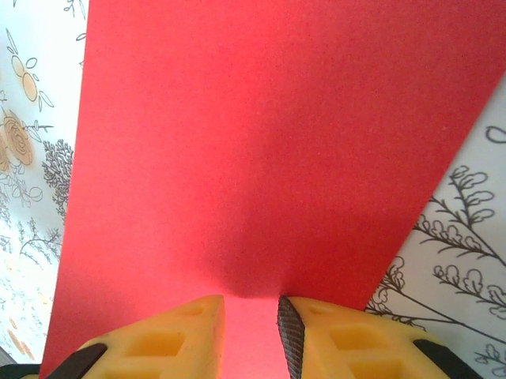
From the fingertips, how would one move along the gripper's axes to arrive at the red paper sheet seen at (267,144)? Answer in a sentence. Relative to the gripper's fingertips, the red paper sheet seen at (267,144) is positioned 0.2 cm right, 5.0 cm up and 0.2 cm forward.
